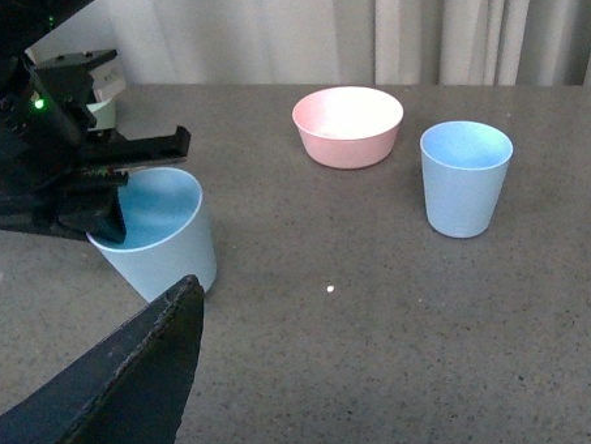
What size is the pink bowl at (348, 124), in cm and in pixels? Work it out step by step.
True span ≈ 11.3 cm
Opposite edges: (298, 127), (398, 127)
Span in the image = 398 - 298 = 100 px
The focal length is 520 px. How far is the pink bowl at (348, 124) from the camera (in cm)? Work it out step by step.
Distance from the camera = focal length * true span / span in the image = 520 * 11.3 / 100 = 58.8 cm
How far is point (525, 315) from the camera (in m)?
0.39
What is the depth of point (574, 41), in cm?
74.0
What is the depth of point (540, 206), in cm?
50.2
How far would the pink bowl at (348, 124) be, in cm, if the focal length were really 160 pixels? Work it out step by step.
Distance from the camera = focal length * true span / span in the image = 160 * 11.3 / 100 = 18.1 cm
